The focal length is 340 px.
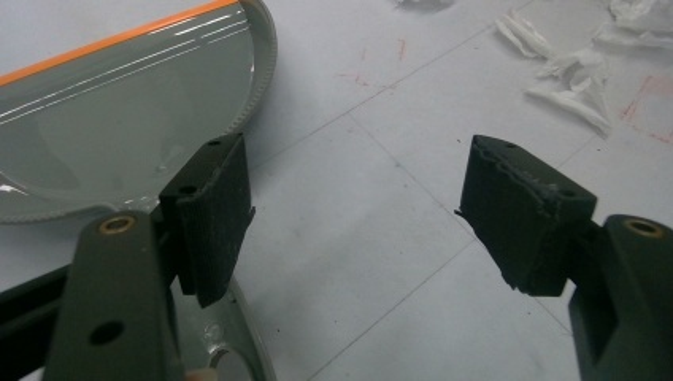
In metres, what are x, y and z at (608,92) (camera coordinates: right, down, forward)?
(0.151, -0.053, 0.187)

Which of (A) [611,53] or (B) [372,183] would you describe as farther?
(A) [611,53]

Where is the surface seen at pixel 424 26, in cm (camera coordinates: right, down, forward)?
(5.7, -10.5, 21.9)

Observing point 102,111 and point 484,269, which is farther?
point 102,111

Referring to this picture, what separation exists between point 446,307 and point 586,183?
9.3 cm

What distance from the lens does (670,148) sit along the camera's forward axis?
169mm

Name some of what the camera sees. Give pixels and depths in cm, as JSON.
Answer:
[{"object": "dustpan", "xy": [119, 119], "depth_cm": 18.5}]

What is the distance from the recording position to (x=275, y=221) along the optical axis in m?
0.155

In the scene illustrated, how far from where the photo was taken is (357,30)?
0.218m

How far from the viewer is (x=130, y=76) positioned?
20.0 cm

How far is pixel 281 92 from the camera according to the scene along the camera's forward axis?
0.194m

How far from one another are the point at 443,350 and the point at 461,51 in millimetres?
168

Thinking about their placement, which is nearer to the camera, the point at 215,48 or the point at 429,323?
the point at 429,323

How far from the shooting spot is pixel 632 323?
2.11 inches

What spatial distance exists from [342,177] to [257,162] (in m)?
0.043

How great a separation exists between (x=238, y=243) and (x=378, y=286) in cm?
6.8

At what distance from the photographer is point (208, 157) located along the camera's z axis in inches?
3.56

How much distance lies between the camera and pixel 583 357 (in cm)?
6.7
